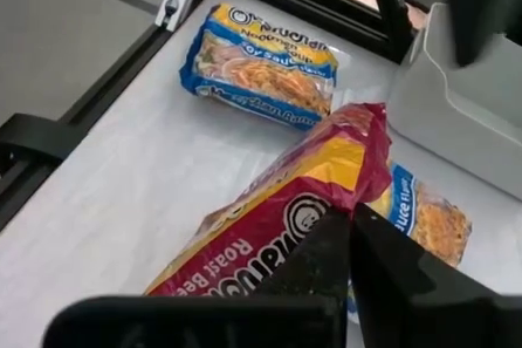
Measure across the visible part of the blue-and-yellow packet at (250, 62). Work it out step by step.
Real size ~ 11.6 cm
Edges: (192, 43), (333, 90)
Size in the image = sqrt((333 - 192)**2 + (90 - 43)**2) = 149 px
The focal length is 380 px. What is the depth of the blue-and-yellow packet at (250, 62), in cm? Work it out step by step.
Distance from the camera = focal length * real size / size in the image = 380 * 11.6 / 149 = 29.6 cm
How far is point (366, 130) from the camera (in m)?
0.124
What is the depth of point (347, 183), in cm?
10.3
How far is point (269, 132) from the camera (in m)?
0.298
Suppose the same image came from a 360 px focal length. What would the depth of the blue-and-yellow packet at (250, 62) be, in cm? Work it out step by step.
Distance from the camera = focal length * real size / size in the image = 360 * 11.6 / 149 = 28.0 cm
